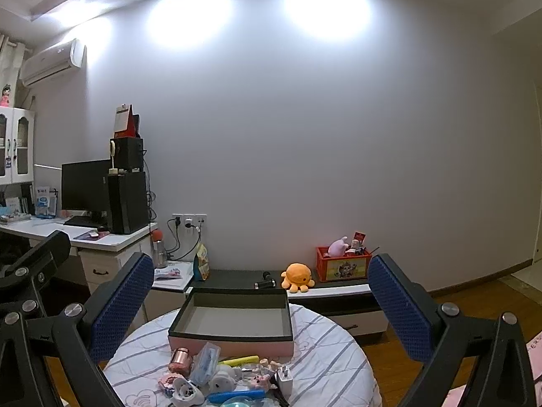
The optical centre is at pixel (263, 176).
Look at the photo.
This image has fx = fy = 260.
Can you work out the 3D position of the orange plush octopus relative to the camera? Please use x right, y down, z forward and give the numbers in centimetres.
21.6, 52.7, 136.1
